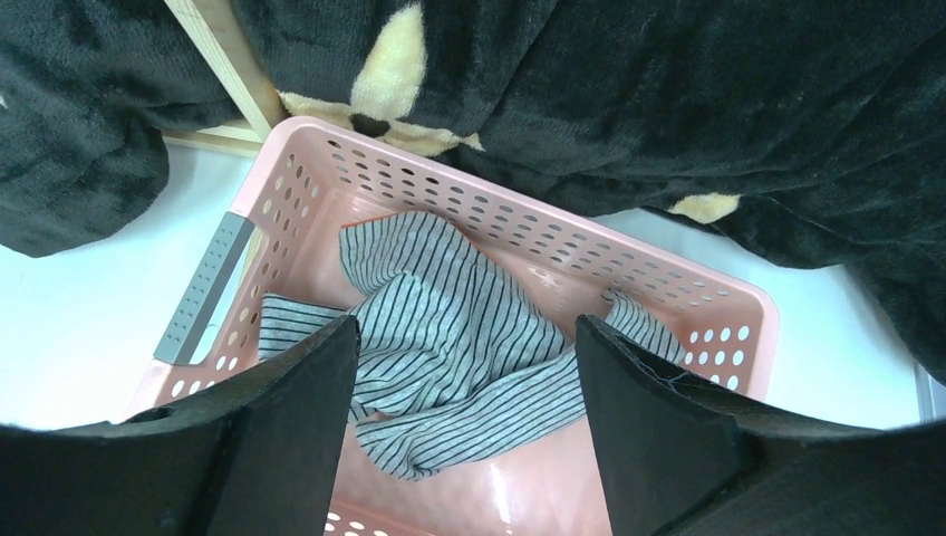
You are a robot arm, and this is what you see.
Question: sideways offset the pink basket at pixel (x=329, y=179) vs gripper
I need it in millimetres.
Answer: 92 mm left

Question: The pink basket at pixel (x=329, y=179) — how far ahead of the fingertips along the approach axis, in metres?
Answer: 0.167 m

